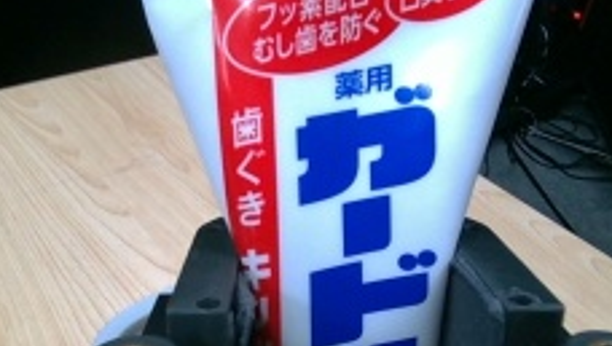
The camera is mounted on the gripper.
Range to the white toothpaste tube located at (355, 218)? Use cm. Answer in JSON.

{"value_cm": 8}

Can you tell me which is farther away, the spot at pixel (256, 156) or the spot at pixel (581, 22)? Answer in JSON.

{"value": "spot at pixel (581, 22)"}

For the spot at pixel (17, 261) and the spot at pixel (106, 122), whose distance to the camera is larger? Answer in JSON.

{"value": "spot at pixel (106, 122)"}

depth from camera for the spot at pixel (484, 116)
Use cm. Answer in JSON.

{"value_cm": 8}

